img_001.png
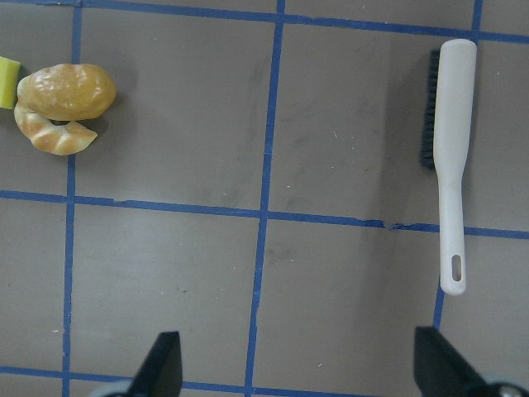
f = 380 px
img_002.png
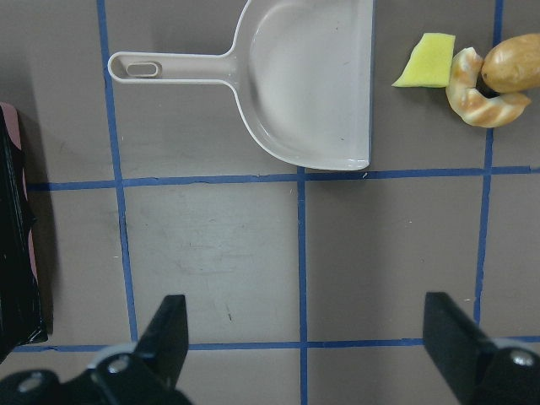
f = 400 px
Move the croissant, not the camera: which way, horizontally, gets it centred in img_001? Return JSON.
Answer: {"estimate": "right"}
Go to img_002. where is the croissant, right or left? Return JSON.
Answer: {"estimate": "right"}
